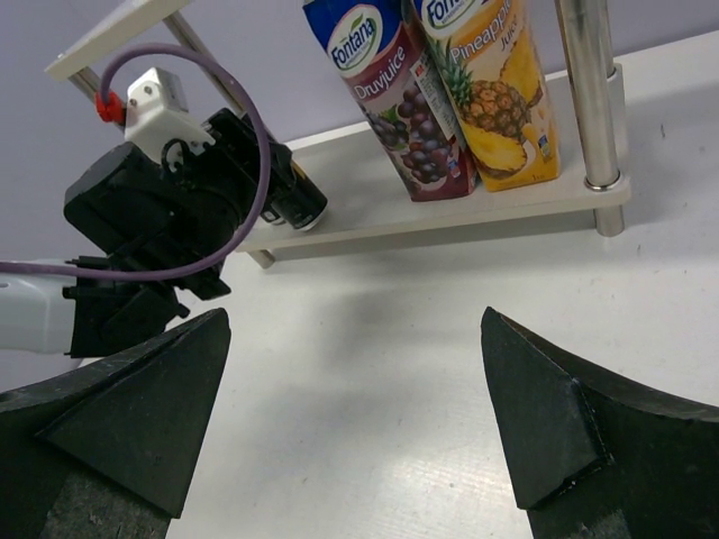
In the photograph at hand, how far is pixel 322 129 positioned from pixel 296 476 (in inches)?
24.91

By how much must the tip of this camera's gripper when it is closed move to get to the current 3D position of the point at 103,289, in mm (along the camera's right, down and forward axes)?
(-189, -2, 173)

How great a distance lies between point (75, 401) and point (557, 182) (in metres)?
0.415

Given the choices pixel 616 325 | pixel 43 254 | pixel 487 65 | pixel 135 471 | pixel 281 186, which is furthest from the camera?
pixel 43 254

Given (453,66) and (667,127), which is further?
(667,127)

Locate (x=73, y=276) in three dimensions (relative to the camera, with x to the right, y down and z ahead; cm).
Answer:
(-21.5, 0.7, 31.9)

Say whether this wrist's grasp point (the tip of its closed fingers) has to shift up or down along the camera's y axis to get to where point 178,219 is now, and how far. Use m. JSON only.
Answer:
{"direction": "up", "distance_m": 0.055}

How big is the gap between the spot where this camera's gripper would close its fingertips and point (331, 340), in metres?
0.372

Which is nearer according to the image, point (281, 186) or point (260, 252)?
point (281, 186)

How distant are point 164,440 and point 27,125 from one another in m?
0.844

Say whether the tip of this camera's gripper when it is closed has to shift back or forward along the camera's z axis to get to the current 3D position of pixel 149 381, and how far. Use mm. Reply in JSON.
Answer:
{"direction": "back", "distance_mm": 52}

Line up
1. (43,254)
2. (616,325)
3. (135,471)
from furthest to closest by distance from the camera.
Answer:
(43,254)
(616,325)
(135,471)

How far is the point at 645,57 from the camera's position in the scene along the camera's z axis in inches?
21.60

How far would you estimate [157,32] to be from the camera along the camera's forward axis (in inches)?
30.67

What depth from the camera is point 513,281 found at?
444 millimetres

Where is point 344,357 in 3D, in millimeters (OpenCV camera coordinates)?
(-26, 100, 490)

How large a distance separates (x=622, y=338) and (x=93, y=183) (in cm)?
41.8

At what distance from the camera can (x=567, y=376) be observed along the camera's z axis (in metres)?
0.088

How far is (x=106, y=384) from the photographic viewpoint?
0.274 ft

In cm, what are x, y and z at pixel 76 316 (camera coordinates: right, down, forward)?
(-21.0, 3.5, 31.5)

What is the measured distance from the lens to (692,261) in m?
0.371

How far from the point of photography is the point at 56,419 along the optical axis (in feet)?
0.226

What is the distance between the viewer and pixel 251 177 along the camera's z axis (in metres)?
0.411

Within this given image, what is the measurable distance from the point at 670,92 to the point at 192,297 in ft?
2.334

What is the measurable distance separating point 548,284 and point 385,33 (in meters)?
0.267

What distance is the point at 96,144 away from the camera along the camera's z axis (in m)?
0.809

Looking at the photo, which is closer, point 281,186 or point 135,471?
point 135,471
